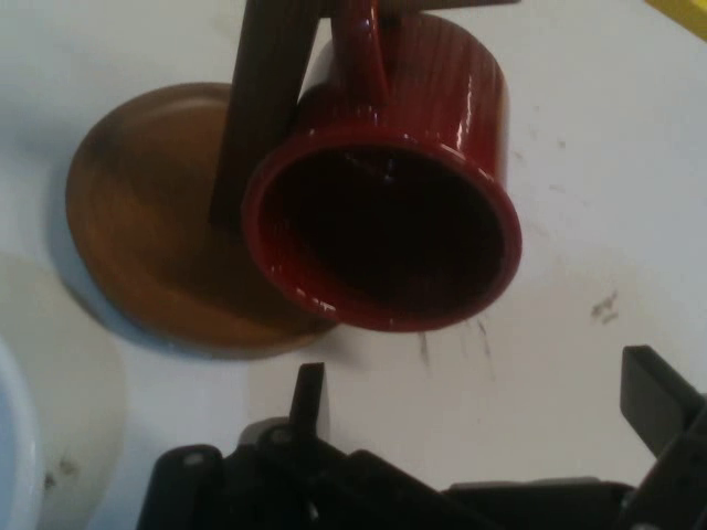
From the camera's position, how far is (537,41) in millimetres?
485

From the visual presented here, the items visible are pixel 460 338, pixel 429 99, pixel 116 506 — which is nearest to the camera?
pixel 429 99

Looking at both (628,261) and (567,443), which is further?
(628,261)

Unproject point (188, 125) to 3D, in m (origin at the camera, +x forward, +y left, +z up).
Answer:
(0.330, 0.082, 0.069)

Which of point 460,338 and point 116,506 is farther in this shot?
point 460,338

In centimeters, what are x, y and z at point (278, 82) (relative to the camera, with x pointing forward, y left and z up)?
(23.5, 2.6, 6.4)

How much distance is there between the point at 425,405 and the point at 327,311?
0.247 feet

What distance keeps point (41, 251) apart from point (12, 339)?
1.68 inches

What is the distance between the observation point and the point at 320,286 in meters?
0.271

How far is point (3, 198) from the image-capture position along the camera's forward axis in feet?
0.995

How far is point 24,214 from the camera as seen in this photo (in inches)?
11.89

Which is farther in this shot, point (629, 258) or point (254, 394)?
point (629, 258)

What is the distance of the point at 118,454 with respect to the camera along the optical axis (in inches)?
10.26

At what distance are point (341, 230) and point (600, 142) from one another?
0.227m

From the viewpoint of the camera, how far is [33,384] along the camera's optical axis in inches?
10.45

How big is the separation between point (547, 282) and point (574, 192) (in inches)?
2.96

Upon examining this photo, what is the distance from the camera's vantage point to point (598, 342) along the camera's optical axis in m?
0.353

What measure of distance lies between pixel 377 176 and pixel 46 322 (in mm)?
160

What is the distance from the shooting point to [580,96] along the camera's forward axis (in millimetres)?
462

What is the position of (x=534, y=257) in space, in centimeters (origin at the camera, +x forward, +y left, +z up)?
(37.2, -10.0, 0.4)

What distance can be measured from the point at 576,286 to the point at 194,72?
0.243 m

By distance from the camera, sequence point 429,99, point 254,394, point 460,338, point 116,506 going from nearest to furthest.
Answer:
point 429,99 < point 116,506 < point 254,394 < point 460,338

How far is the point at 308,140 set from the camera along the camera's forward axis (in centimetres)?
20.9
